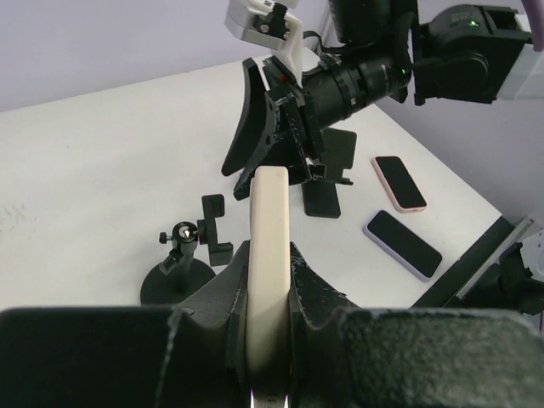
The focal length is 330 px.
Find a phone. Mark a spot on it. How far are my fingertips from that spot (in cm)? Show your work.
Where the fingertips would meet: at (270, 247), depth ~ 14.9 cm
Phone: at (416, 255), depth ~ 61.7 cm
Forward = object depth - fingertip depth = 61.7 - 14.9 = 46.8 cm
Right of the fingertips ~ 26.7 cm
Down from the fingertips ~ 6.8 cm
Straight-line distance = sqrt(forward**2 + right**2 + down**2) = sqrt(46.8**2 + 26.7**2 + 6.8**2) = 54.3 cm
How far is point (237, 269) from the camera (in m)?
0.106
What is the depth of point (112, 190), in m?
0.554
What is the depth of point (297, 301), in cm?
8.3
